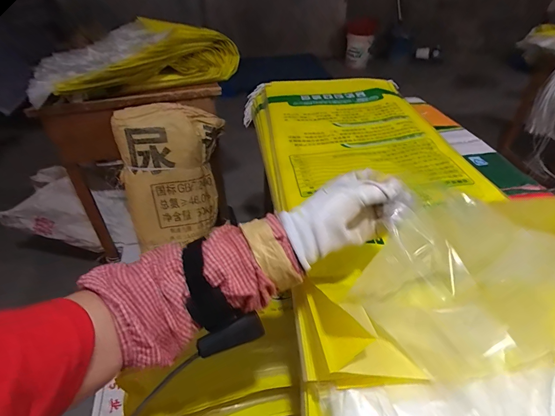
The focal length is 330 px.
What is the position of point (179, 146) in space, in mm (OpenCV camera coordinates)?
(-315, -197, 1054)

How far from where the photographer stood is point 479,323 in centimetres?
29.0

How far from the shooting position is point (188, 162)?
1106mm

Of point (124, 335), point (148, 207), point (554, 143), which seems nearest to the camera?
point (124, 335)

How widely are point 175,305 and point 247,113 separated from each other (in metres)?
0.805

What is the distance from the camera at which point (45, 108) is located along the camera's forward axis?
946 mm

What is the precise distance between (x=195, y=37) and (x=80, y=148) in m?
0.525

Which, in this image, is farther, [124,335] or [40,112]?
[40,112]

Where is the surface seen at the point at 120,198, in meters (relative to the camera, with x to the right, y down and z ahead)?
(-0.650, -0.038, 1.364)

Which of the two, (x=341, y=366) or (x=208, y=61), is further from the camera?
(x=208, y=61)

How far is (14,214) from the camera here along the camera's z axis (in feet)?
4.272

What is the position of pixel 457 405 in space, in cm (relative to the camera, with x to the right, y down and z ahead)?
(17.9, 19.7, 32.6)

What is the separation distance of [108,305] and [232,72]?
102.5cm

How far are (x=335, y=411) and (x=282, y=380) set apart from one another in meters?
0.194

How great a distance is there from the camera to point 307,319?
421 millimetres

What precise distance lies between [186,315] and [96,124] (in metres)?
0.923

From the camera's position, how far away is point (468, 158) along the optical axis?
2.564 ft

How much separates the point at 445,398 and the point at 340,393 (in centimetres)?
10.5

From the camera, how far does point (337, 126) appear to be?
816 mm

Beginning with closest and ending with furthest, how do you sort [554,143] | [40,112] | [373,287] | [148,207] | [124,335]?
[124,335]
[373,287]
[40,112]
[148,207]
[554,143]

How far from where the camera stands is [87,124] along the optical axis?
101.0 centimetres

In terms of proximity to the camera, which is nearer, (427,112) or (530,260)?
(530,260)

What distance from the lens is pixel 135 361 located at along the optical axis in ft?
1.003
